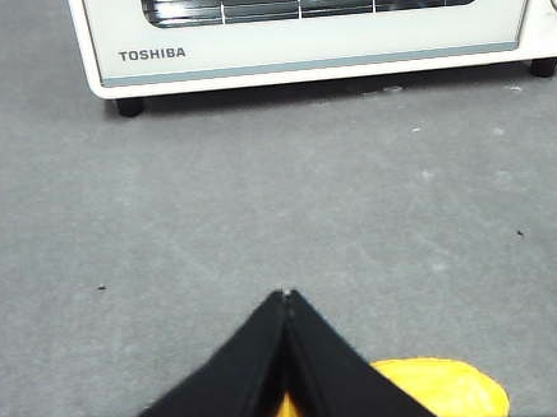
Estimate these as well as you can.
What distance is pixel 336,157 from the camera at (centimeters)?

Looks like 37.5 cm.

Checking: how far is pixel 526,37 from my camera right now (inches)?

I'd estimate 16.1 in.

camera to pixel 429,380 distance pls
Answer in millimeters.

Maybe 158 mm.

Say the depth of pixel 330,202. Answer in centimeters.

That's 33.8 cm.

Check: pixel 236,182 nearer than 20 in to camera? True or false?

True

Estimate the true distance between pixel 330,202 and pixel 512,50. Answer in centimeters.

Close to 19.4 cm.

